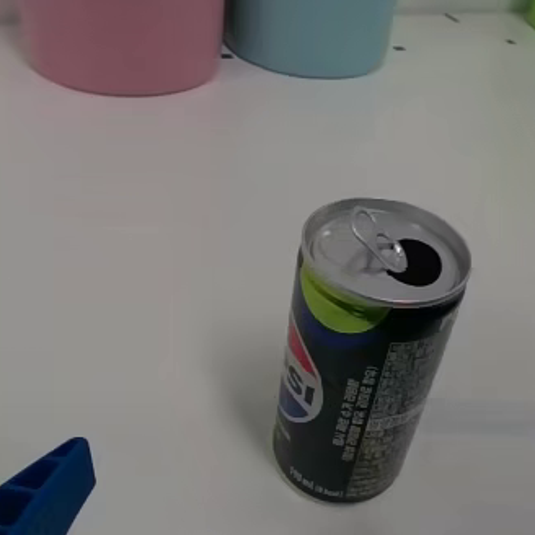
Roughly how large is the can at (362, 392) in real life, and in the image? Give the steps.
Real span ≈ 11.1 cm
Opposite edges: (344, 501), (394, 203)
Span in the image = sqrt((394 - 344)^2 + (501 - 203)^2) = 302 px
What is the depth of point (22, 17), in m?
0.463
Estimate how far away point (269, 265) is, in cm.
34.1
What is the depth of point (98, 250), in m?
0.332
